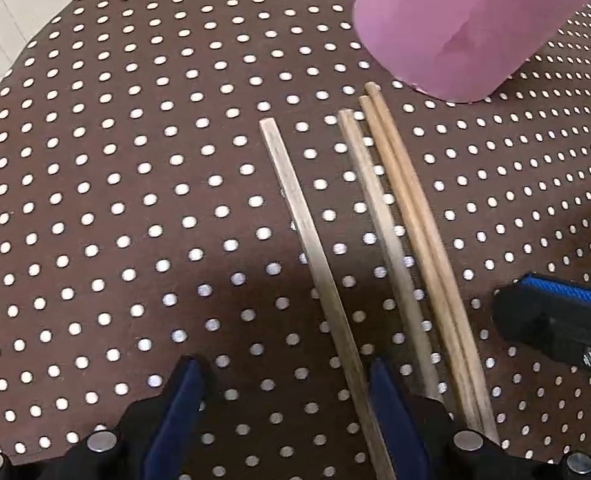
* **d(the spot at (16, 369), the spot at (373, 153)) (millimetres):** 151
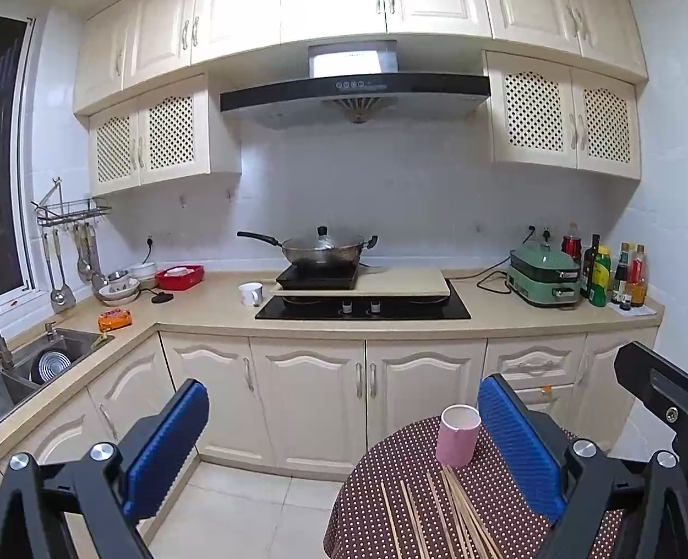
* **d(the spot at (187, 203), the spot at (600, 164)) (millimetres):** 1933
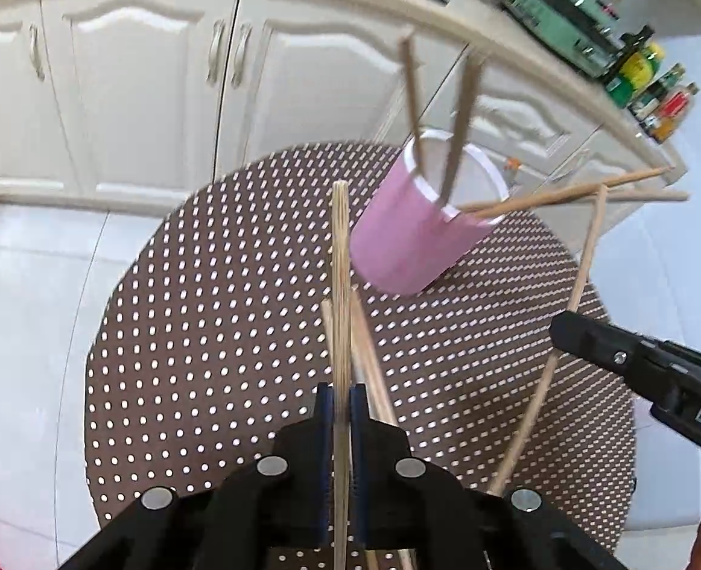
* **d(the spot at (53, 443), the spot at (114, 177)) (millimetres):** 696
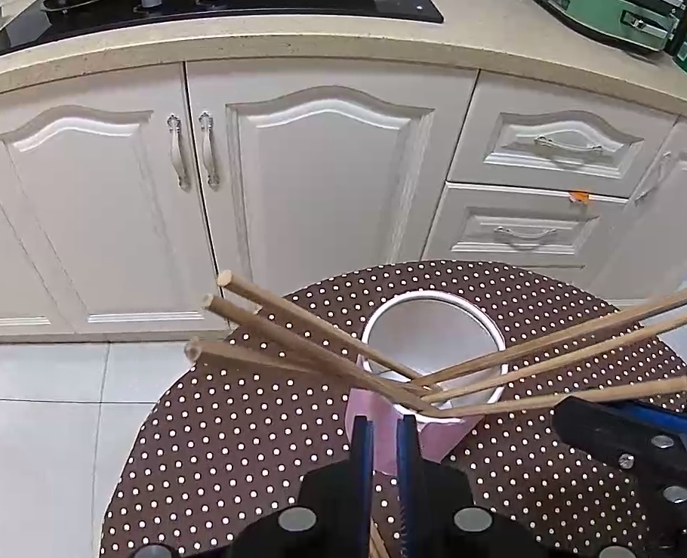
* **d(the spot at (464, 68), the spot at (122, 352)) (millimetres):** 995
